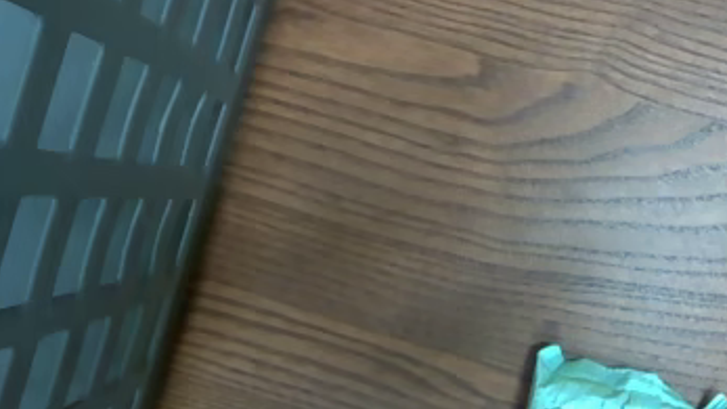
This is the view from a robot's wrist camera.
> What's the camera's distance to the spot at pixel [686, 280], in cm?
26.0
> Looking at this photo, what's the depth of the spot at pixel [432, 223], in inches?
11.1
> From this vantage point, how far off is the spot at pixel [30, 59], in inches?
6.4
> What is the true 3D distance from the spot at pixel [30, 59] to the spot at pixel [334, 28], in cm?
15.0
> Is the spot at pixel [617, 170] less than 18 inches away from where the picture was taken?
yes
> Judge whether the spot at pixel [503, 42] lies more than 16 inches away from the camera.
no
